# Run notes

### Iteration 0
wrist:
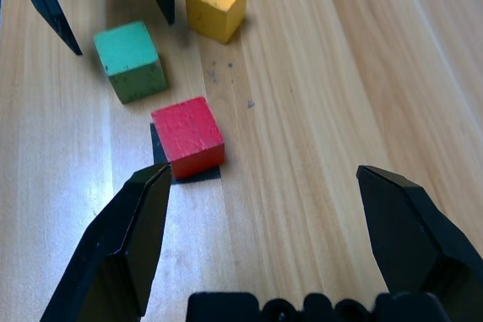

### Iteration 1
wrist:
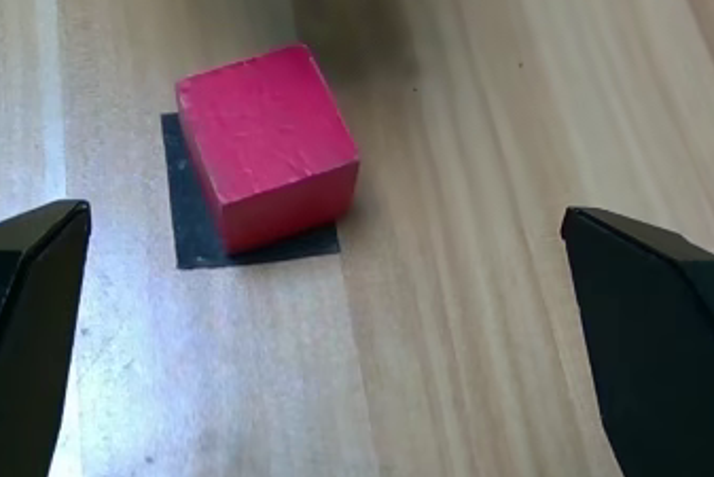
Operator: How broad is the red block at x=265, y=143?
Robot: I'd estimate 4.2 cm.
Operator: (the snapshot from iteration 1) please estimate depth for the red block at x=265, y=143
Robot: It's roughly 22.4 cm from the lens.
